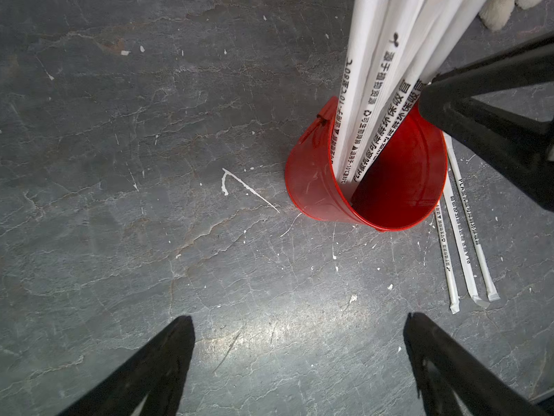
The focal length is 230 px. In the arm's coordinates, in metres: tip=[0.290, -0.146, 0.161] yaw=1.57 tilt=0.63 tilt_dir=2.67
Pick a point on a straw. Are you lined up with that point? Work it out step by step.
Straw: at (491, 291)
Going straight down, the gripper lands at: (254, 265)
Error right in the picture ≈ 0.340 m
Error up in the picture ≈ -0.054 m
Picture right, in the arm's axes = (cos(yaw), sin(yaw)) = (cos(1.57), sin(1.57)) = (0.001, 1.000)
Picture up, in the arm's axes = (-sin(yaw), cos(yaw)) = (-1.000, 0.001)
Move = error right × picture right + error up × picture up = 0.340 × (0.001, 1.000) + (-0.054) × (-1.000, 0.001) = (0.054, 0.340) m
Target = tip + move = (0.290, -0.146) + (0.054, 0.340) = (0.344, 0.194) m
Distance to move = √(0.054² + 0.340²) = 0.344 m
Lined up (within 0.02 m)? 0.344 ≥ 0.02, so no
